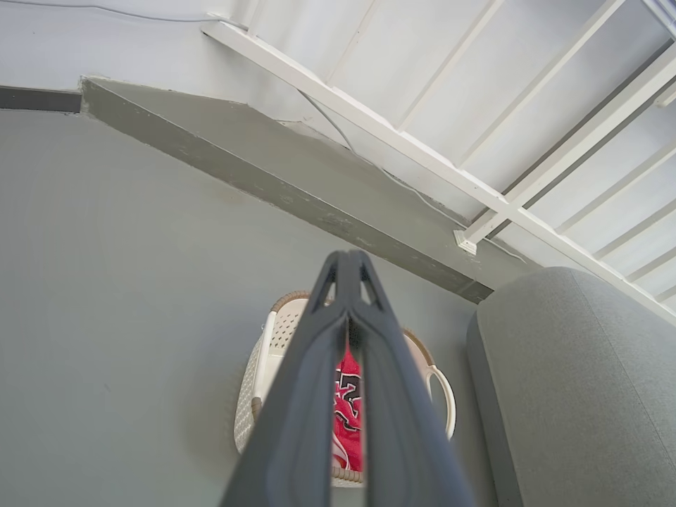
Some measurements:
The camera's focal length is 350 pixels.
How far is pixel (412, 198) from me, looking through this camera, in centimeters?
about 105.6 centimeters
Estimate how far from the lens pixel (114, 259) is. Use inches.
about 20.6 inches
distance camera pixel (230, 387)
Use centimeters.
about 50.5 centimeters
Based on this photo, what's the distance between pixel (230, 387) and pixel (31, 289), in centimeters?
about 29.7 centimeters
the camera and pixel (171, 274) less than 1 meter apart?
yes
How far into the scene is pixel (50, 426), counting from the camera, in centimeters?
about 37.1 centimeters
